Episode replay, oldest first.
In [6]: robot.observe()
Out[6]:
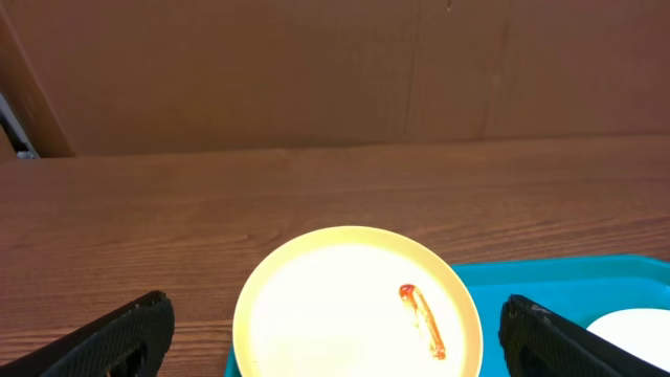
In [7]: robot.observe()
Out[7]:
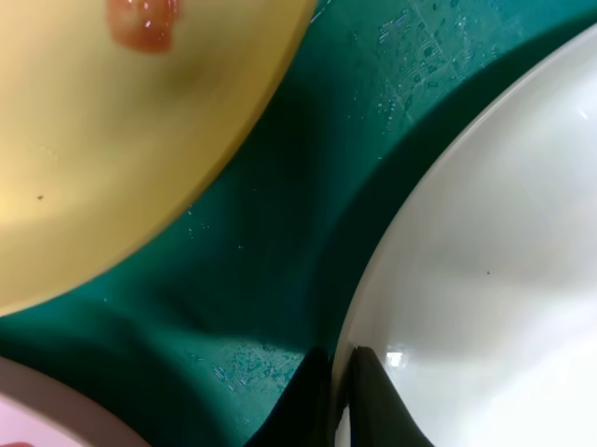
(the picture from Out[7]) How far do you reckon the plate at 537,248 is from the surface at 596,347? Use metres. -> 0.035
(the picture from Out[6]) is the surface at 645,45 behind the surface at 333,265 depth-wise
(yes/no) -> Yes
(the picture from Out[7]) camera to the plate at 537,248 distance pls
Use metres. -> 0.089
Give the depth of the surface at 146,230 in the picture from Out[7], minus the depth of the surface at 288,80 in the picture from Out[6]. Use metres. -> -0.497
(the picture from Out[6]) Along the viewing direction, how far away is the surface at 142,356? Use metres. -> 0.082
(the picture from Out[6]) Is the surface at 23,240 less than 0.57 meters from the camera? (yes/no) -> Yes
